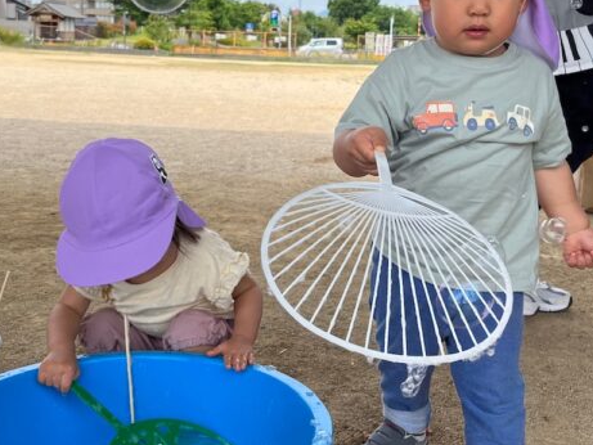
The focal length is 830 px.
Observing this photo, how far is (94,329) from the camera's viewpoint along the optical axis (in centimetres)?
176

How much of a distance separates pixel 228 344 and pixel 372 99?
0.53m

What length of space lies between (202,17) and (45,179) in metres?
31.7

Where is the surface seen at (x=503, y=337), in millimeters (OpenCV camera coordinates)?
(351, 195, 1429)

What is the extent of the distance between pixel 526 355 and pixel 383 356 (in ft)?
3.97

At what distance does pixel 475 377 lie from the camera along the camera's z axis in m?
1.44

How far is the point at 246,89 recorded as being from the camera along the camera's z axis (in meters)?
12.5

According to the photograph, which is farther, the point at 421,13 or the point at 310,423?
the point at 421,13

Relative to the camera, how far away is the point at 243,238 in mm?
3439

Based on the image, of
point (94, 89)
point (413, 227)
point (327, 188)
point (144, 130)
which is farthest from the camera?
point (94, 89)

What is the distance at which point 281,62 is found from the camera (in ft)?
81.5

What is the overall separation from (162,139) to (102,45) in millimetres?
29850

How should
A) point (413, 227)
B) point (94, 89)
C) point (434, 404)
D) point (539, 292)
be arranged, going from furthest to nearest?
point (94, 89), point (539, 292), point (434, 404), point (413, 227)

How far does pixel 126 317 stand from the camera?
1.72 m

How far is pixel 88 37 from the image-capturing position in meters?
42.4

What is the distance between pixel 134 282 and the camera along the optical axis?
1723mm

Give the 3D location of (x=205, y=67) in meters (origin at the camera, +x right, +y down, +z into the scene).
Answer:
(-2.11, -3.58, 19.12)

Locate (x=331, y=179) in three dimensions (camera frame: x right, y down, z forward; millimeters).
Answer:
(206, -257, 4951)

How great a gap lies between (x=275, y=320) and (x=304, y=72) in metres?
16.3

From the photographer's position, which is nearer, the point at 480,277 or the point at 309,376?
the point at 480,277

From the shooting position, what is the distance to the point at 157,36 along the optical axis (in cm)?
3370

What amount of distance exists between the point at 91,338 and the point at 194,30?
33.7 metres

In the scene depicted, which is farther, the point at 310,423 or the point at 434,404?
the point at 434,404
